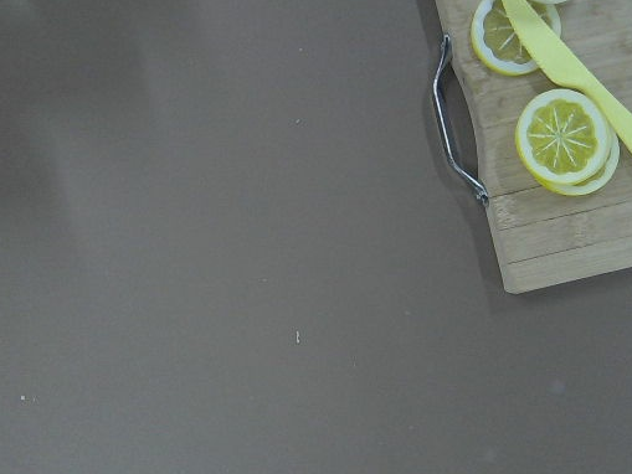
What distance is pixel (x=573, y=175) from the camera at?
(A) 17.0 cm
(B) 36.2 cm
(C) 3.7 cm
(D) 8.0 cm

B

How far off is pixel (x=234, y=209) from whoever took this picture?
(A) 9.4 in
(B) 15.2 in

B

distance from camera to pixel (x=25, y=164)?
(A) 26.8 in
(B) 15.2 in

B

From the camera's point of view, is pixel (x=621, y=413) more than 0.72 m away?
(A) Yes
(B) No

B

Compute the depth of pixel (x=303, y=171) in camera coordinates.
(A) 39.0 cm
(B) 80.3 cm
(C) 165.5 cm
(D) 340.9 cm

A

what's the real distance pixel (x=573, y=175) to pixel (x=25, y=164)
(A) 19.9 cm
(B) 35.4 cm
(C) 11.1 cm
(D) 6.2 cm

B

